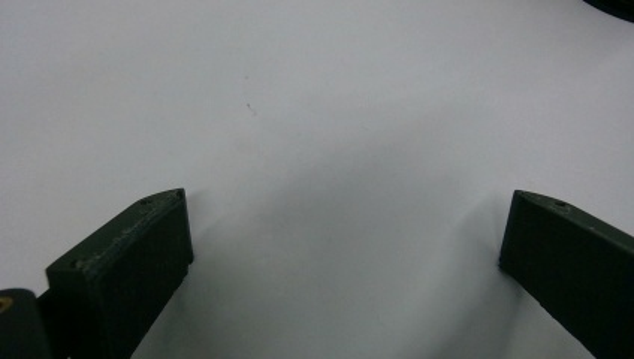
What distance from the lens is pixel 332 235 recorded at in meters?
0.105

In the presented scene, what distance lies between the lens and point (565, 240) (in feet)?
0.225

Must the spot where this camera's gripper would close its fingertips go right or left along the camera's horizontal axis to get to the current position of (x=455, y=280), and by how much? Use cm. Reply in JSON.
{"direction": "right", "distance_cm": 3.3}

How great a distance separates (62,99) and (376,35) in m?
0.134

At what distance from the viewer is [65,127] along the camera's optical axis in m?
0.124

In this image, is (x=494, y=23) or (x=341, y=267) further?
(x=494, y=23)

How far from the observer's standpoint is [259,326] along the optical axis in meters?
0.094

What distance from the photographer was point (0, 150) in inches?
4.71

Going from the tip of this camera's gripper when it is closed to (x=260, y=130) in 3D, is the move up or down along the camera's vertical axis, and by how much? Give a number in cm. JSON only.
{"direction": "up", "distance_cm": 2.6}

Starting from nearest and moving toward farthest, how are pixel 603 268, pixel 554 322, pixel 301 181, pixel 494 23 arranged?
pixel 603 268, pixel 554 322, pixel 301 181, pixel 494 23

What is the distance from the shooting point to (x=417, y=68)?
13.6cm

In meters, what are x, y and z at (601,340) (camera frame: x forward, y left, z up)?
(0.062, -0.055, -0.031)

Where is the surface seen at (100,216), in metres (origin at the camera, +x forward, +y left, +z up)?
(0.109, 0.073, -0.012)

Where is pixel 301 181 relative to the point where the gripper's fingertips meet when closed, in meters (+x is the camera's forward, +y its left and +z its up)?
(0.000, 0.015, 0.007)

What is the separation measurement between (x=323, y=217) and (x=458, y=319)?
0.050 m

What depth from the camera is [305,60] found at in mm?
138

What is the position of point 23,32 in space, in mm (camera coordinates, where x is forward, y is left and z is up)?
(146, 133, 67)

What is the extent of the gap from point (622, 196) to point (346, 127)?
9.8cm

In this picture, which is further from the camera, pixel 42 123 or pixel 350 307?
pixel 42 123

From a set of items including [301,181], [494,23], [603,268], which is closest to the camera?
[603,268]

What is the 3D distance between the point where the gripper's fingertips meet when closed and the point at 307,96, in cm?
4.6

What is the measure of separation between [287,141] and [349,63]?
4.6 cm

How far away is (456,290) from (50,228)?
13.3cm

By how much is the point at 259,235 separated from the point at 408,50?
0.331 ft

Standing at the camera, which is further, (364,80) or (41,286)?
(364,80)

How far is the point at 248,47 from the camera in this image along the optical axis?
0.462 ft

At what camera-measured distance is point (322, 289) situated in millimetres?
98
